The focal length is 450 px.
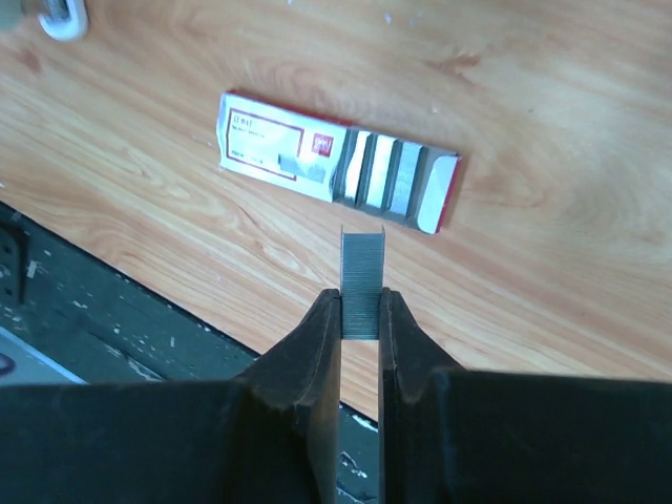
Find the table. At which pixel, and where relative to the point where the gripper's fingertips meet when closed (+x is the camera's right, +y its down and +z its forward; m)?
(601, 158), offset (0.109, -0.056, 0.031)

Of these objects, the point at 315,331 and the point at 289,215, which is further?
the point at 289,215

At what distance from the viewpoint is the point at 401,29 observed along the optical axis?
0.194 meters

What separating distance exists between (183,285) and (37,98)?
5.97 inches

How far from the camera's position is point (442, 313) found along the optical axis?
23.4 cm

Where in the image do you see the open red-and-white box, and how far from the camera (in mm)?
(268, 143), 226 mm

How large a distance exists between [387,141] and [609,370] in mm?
153

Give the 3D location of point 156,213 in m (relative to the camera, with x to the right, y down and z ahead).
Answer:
(-0.113, -0.024, 0.290)

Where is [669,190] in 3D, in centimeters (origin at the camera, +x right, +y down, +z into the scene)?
(13.5, -2.5, 17.4)

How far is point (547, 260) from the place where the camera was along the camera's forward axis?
0.204 m

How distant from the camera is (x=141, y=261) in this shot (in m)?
0.311

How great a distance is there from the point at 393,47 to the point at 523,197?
8.9 cm

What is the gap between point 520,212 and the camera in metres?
0.201

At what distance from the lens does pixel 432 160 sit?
202 millimetres

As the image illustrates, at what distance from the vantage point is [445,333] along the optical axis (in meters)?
0.238

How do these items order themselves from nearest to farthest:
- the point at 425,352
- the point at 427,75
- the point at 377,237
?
the point at 425,352, the point at 377,237, the point at 427,75

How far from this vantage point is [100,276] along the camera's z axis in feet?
1.086

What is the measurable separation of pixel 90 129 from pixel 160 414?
304mm

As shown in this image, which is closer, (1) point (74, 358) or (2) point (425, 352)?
(2) point (425, 352)
